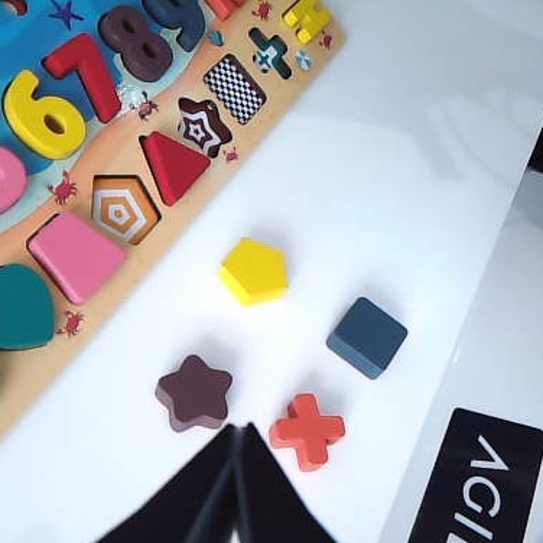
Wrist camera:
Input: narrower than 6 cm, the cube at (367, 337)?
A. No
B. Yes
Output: B.
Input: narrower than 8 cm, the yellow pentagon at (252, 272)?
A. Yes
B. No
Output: A.
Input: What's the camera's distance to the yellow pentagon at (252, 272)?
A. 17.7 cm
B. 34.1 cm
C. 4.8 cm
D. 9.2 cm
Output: B.
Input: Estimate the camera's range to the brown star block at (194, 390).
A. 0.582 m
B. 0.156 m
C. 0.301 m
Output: C.
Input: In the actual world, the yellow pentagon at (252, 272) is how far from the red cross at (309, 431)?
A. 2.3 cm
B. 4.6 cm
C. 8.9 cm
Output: C.
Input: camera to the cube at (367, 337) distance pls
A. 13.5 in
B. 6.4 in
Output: A.
